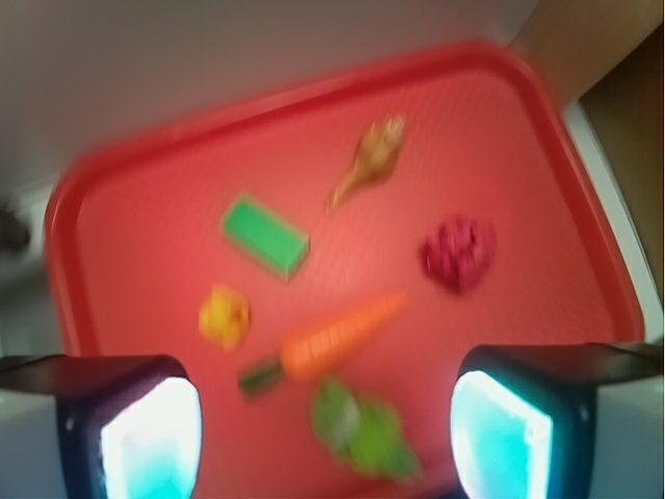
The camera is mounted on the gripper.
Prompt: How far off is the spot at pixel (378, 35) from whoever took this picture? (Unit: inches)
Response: 10.0 in

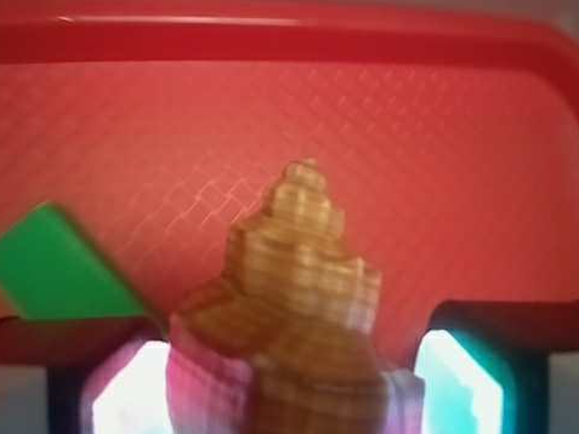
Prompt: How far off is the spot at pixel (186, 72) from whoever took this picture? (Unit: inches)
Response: 6.5 in

